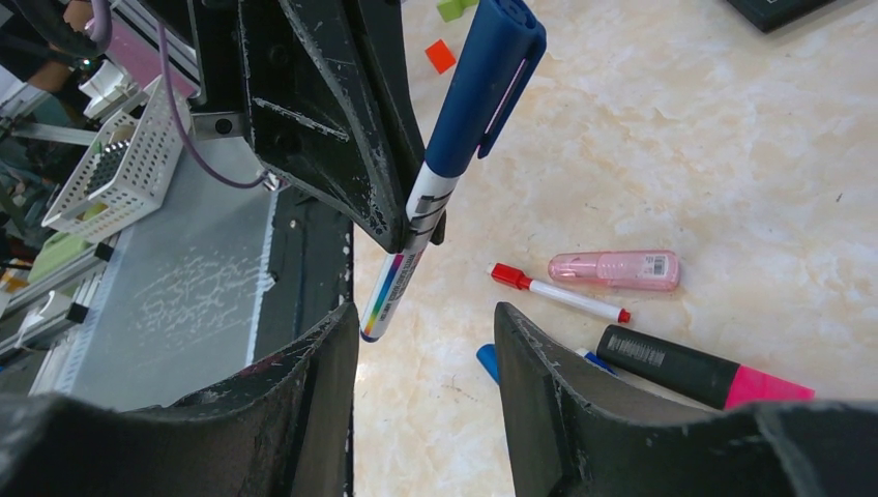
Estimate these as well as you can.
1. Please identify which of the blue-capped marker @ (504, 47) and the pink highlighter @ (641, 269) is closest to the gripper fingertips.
The blue-capped marker — that one's closer.
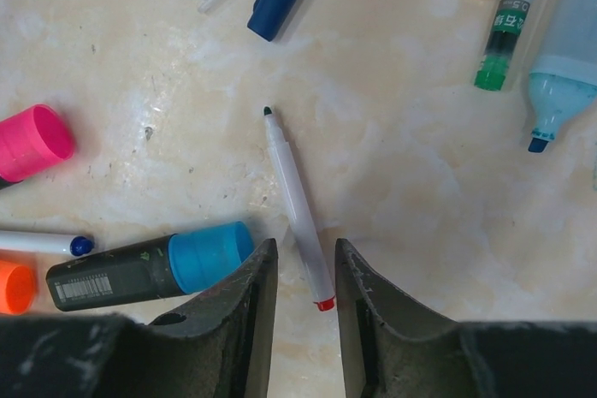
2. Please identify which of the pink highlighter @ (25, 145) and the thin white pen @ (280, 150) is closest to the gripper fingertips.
The thin white pen — that one's closer.
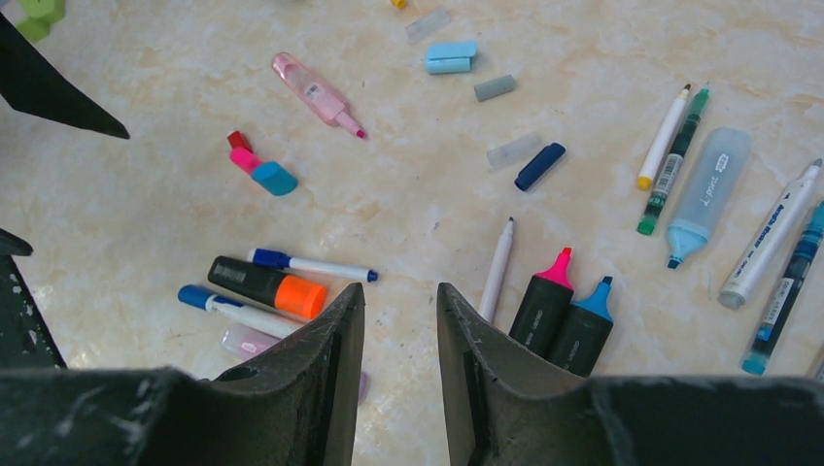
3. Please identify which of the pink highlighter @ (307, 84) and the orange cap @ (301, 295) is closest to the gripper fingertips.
The orange cap — that one's closer.
